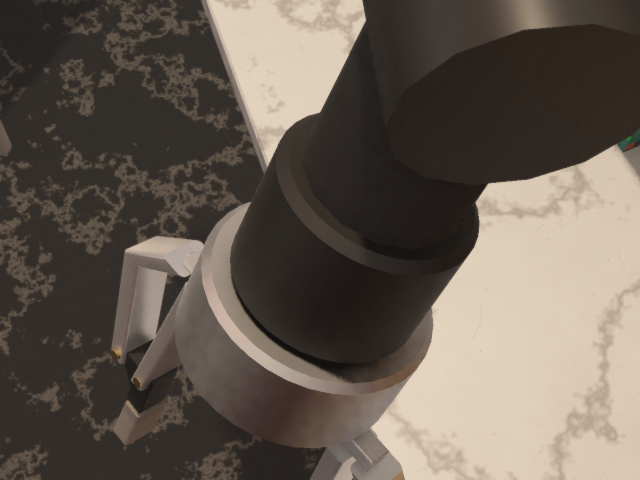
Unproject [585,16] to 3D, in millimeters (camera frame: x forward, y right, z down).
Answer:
(225, 55, -46)

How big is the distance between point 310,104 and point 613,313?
0.275 metres

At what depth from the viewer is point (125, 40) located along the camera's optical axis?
68.63 inches

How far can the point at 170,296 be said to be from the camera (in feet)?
5.073

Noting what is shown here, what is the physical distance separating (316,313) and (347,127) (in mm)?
59

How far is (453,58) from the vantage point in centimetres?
22.9

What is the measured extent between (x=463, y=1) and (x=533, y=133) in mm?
44

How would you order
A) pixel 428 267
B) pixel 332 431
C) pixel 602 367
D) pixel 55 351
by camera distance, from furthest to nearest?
pixel 55 351 → pixel 602 367 → pixel 332 431 → pixel 428 267

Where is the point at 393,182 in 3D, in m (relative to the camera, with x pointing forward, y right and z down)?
(0.283, 0.019, -0.015)

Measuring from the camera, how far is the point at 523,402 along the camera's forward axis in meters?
0.732

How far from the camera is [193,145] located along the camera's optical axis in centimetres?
165.9

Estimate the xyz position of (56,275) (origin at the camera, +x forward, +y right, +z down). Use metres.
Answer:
(1.556, -0.379, 0.051)

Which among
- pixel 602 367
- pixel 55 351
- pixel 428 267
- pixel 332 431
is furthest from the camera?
pixel 55 351

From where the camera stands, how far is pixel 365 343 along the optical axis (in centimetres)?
32.1

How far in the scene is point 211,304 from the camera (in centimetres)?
33.1

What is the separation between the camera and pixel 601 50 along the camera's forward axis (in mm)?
233

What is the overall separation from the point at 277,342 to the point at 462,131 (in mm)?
102

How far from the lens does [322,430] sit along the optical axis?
1.121 ft

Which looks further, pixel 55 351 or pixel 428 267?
pixel 55 351

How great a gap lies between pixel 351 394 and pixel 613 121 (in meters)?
0.118

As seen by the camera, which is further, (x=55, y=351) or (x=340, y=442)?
(x=55, y=351)

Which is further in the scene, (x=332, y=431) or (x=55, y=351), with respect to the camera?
(x=55, y=351)

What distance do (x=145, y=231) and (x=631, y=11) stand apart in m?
1.397
